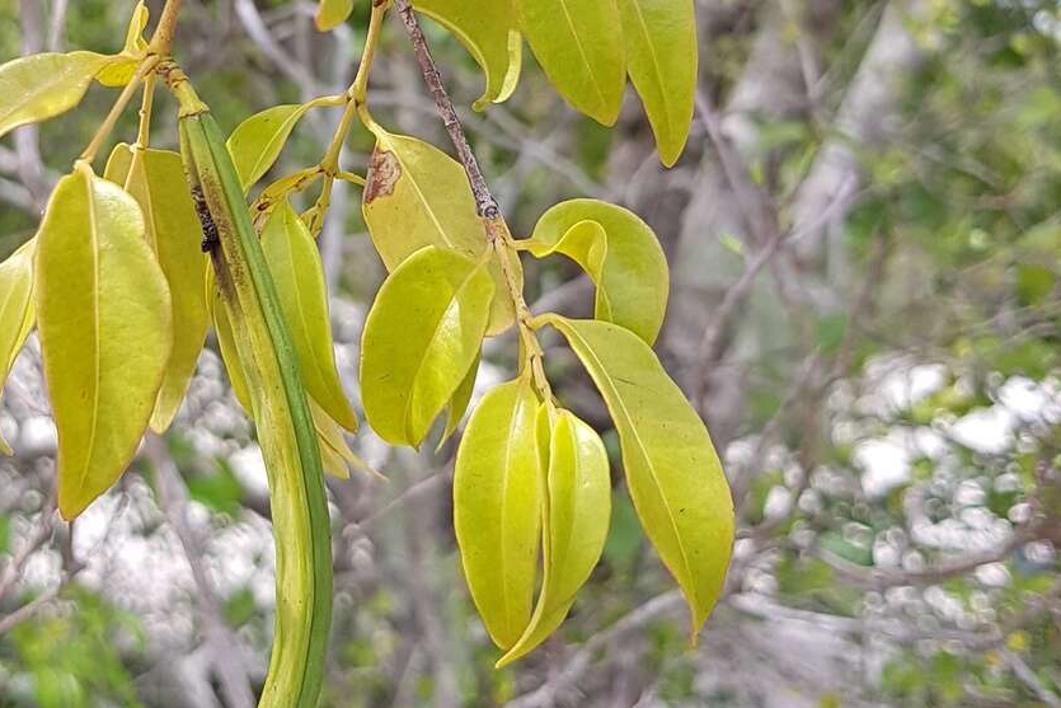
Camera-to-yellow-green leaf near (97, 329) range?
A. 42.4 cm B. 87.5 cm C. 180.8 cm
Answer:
A
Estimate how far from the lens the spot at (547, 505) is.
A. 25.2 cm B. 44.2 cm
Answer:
B
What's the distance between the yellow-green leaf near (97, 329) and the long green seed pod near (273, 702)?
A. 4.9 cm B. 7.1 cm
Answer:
B
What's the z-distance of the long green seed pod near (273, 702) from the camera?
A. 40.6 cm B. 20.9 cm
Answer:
A
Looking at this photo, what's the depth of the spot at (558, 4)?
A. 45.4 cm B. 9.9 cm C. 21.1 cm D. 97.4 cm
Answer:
A
